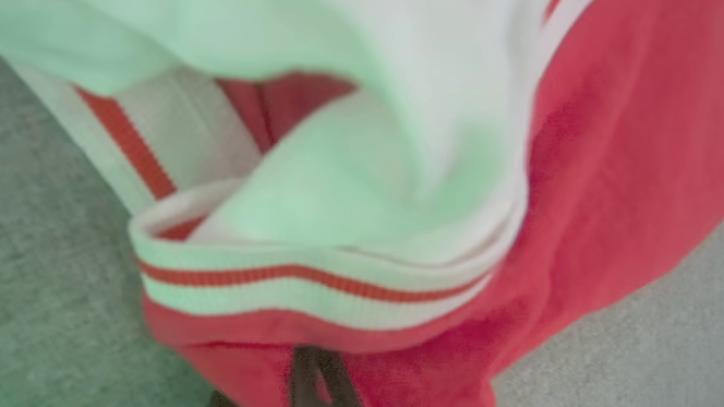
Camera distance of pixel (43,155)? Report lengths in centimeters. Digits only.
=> 8.0
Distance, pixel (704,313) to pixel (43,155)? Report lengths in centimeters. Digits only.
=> 21.4
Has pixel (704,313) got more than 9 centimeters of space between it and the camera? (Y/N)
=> Y
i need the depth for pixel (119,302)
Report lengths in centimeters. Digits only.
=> 8.6
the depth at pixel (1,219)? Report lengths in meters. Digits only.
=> 0.077
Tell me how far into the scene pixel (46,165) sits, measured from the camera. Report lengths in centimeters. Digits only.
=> 8.0
